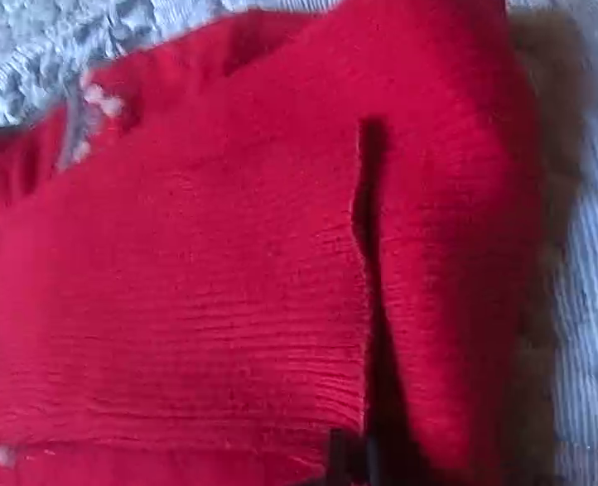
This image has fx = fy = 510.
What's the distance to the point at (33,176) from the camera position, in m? Depth: 0.238 m.
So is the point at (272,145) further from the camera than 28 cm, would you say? No.
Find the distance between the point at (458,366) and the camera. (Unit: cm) It's roughly 9.6 cm from the lens.
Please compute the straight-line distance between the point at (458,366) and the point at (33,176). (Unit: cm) Estimated: 23.0 cm.
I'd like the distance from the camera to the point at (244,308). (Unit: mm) It's about 131 mm away.
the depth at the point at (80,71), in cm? It's 25.9 cm away.
